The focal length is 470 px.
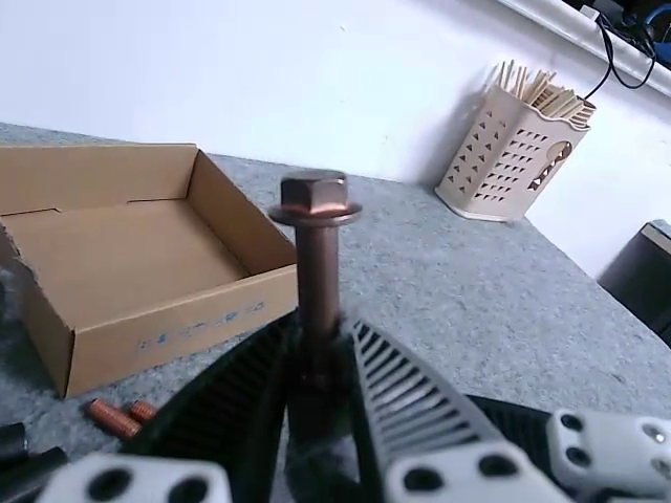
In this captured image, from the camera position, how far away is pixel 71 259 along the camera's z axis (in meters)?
0.29

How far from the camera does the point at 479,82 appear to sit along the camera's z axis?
61.0 cm

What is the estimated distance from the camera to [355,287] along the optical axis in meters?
0.39

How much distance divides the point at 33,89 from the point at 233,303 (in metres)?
0.27

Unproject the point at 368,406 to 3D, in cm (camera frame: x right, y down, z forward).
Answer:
(0.6, 2.9, 9.0)

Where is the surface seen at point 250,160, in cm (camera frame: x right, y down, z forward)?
(-9.4, -10.0, 52.1)

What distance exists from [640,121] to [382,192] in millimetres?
499

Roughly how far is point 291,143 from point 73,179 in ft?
0.88

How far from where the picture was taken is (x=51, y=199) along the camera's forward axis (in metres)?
0.32

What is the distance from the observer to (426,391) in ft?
0.31

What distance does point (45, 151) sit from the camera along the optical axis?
1.023 feet

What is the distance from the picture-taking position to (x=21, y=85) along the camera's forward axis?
0.39m

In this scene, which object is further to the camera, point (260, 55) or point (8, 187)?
point (260, 55)

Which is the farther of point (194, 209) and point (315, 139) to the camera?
point (315, 139)

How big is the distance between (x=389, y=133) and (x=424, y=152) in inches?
2.90

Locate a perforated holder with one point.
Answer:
[503,156]

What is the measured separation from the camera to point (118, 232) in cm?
32.8

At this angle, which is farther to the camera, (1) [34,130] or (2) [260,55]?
(2) [260,55]

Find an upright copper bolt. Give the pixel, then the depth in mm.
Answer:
(316, 253), 106 mm
